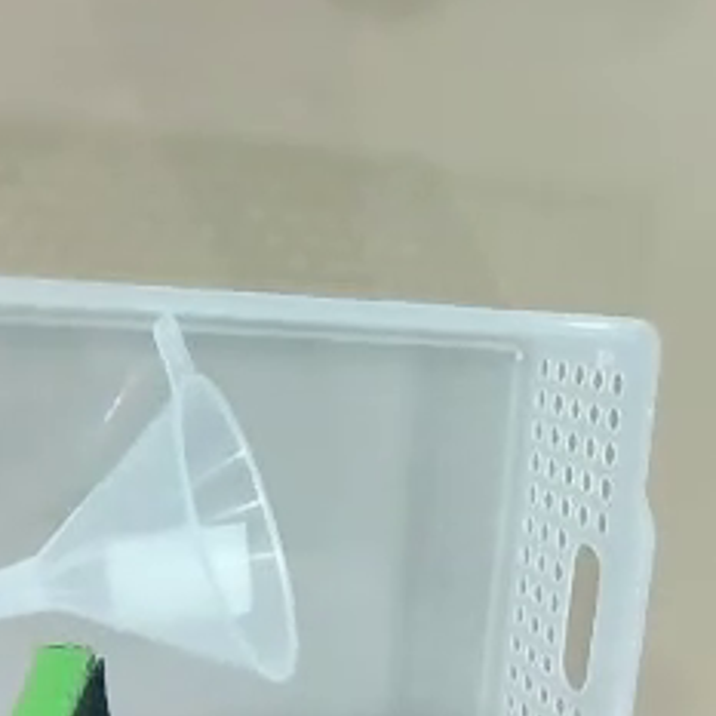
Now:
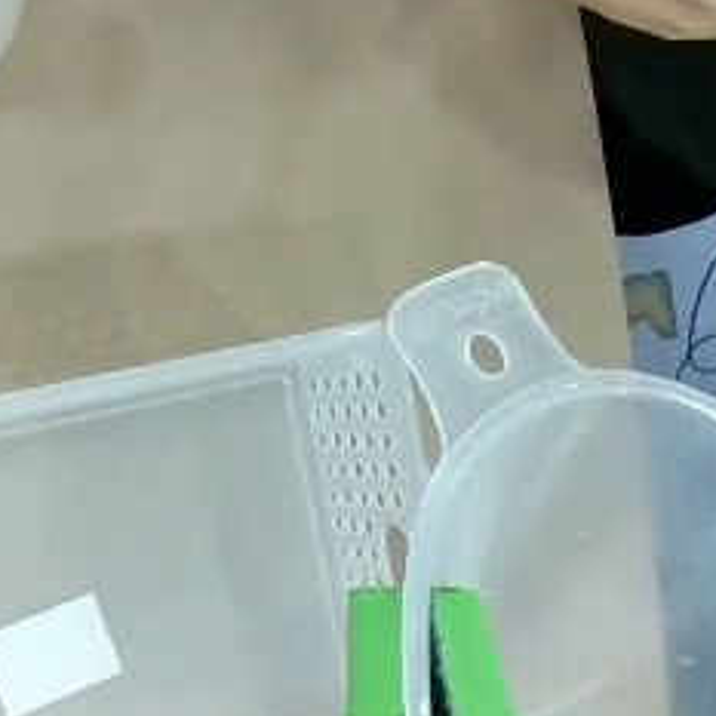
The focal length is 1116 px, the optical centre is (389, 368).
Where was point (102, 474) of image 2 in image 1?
[292, 401]
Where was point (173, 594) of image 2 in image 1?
[330, 549]
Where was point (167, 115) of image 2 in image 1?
[465, 35]
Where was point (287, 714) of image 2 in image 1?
[411, 708]
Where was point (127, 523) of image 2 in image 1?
[303, 461]
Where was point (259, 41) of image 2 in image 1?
out of view
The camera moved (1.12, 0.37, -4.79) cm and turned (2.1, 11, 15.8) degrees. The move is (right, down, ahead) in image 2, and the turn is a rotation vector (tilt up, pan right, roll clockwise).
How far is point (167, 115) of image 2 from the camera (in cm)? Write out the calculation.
Match in image 1: (465, 35)
Lens distortion: too large to triangulate
Estimated depth ≈ 45.1 cm
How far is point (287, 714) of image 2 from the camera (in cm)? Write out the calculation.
Match in image 1: (411, 708)
Lens distortion: too large to triangulate
Estimated depth ≈ 46.4 cm
